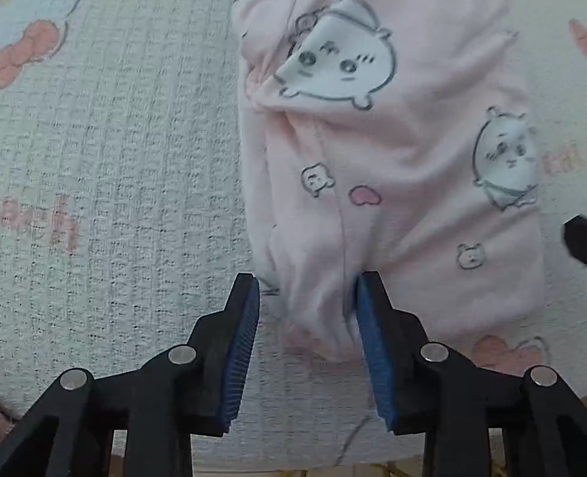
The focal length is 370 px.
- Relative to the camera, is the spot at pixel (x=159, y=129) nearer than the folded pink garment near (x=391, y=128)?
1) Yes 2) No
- 2
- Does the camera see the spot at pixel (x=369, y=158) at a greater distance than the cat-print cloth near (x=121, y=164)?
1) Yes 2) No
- 2
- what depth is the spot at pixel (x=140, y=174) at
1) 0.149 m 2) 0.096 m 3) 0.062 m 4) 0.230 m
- 1
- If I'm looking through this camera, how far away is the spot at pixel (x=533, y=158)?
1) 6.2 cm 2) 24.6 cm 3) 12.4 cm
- 3
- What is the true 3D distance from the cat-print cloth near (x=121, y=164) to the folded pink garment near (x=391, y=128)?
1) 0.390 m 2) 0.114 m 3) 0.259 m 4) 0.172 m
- 2
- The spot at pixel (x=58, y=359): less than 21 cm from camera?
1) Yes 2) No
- 1
